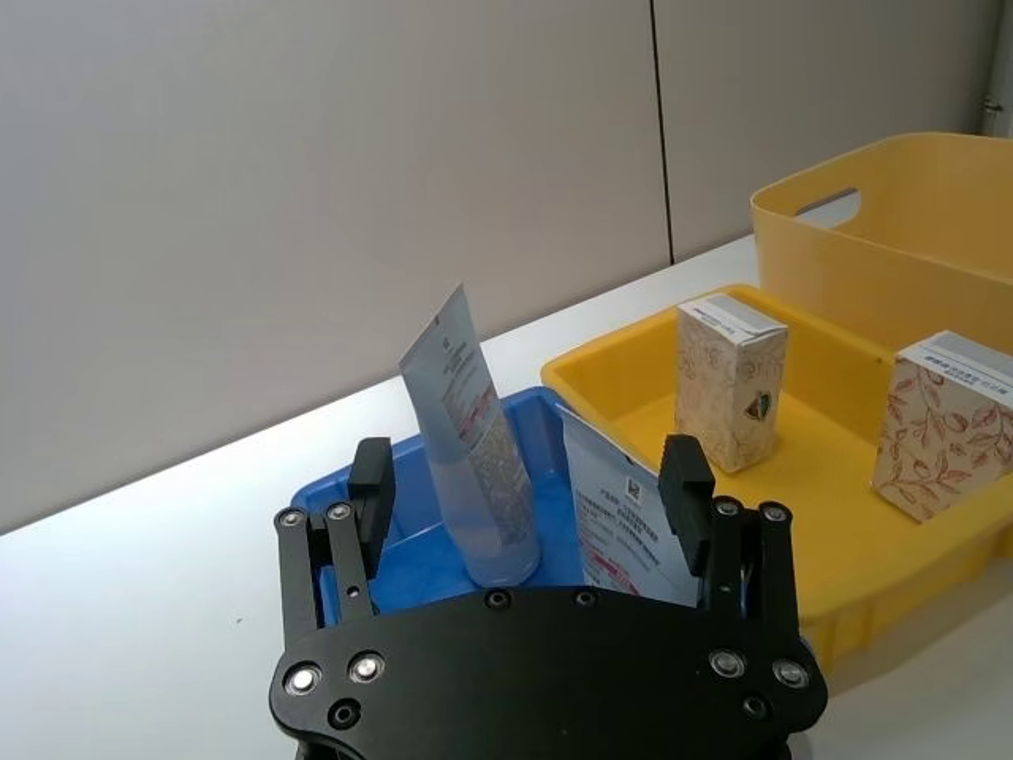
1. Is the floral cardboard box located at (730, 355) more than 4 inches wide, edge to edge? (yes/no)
no
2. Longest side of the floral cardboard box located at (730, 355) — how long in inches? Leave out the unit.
4.1
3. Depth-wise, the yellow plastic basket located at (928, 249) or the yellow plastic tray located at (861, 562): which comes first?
yellow plastic tray
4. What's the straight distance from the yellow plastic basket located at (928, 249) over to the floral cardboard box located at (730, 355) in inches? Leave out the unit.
12.1
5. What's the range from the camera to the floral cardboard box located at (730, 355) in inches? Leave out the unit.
13.5
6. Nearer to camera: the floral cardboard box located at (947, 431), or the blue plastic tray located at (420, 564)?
floral cardboard box
